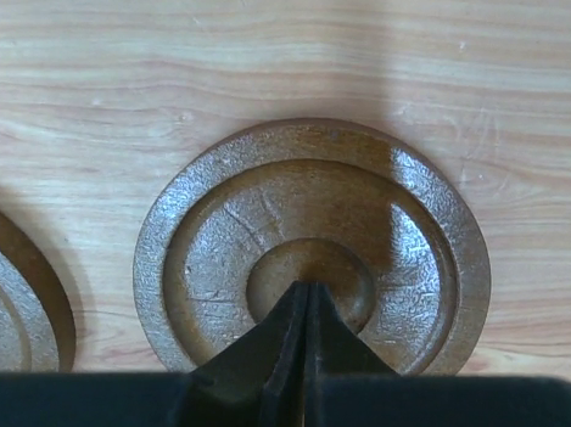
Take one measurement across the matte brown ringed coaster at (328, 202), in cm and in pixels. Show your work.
Physical span ≈ 10.4 cm
Opposite edges: (138, 242), (485, 248)
Span in pixels = √((485 - 138)² + (248 - 242)²) = 347 px
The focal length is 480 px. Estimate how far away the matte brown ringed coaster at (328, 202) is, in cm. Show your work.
Distance = focal length · physical span / span in pixels = 480 · 10.4 / 347 = 14.4 cm
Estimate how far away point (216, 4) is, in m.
0.122
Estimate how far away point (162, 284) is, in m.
0.147
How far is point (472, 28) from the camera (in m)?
0.124
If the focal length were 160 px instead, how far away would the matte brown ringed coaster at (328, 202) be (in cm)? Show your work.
Distance = focal length · physical span / span in pixels = 160 · 10.4 / 347 = 4.8 cm
